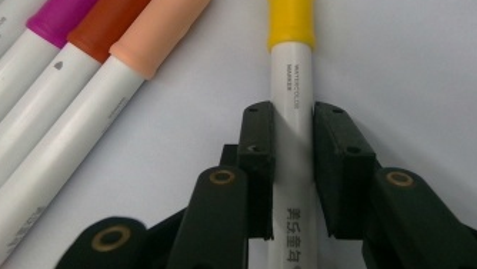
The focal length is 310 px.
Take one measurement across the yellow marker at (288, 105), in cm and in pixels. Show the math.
True span ≈ 1.2 cm
Edges: (273, 105), (312, 105)
Span in the image = 312 − 273 = 39 px
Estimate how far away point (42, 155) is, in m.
0.101
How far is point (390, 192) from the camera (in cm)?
6.5
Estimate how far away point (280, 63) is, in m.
0.095
